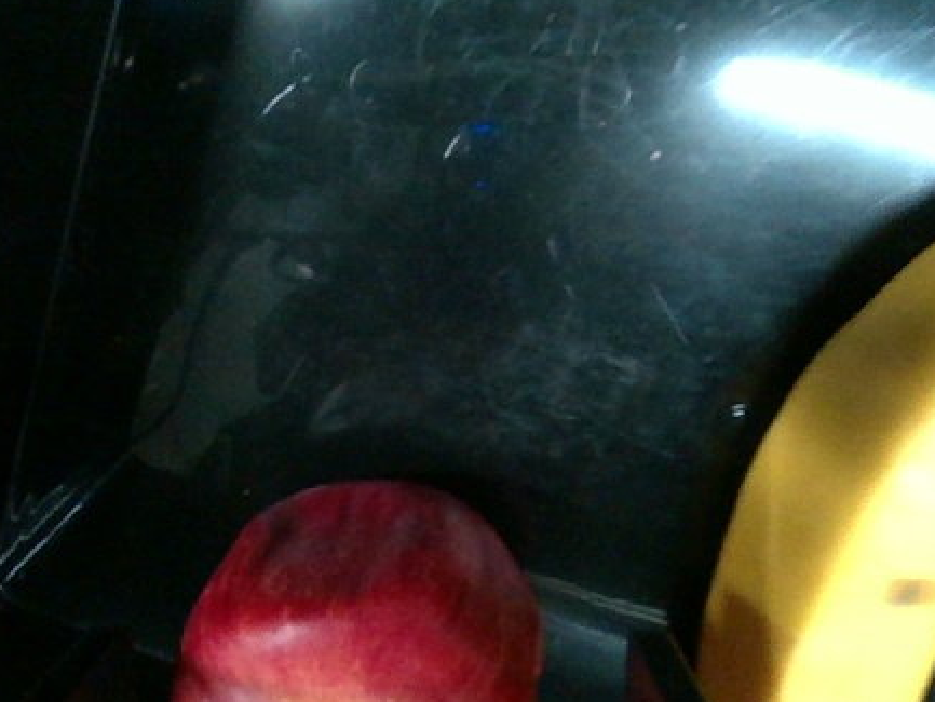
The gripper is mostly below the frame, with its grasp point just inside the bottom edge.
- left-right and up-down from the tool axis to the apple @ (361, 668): Left 1 millimeter, up 17 millimeters.
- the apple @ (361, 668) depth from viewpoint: 131 millimeters.
